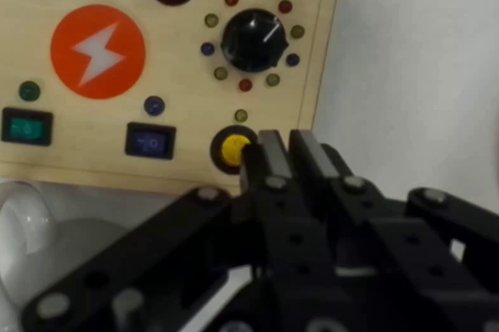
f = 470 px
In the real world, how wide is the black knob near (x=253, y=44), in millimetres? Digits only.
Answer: 26
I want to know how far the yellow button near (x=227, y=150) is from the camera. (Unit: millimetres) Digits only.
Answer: 205
